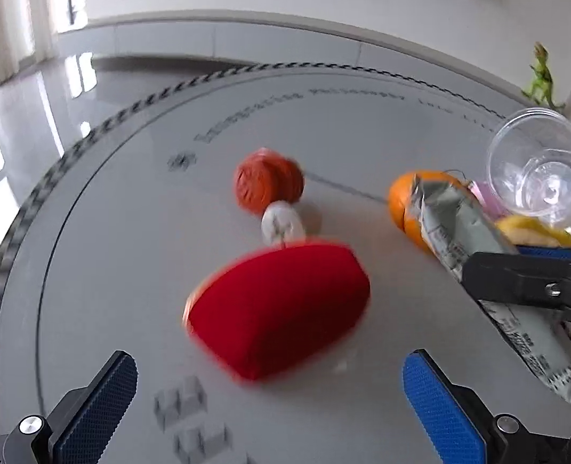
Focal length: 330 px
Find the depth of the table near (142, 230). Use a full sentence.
The z-distance from the camera to the table near (142, 230) is 19.5 centimeters.
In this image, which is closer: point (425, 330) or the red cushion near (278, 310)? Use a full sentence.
In the comparison between point (425, 330) and the red cushion near (278, 310), the closer to the camera is the red cushion near (278, 310).
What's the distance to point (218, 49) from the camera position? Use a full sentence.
Point (218, 49) appears at a camera distance of 130.6 centimeters.
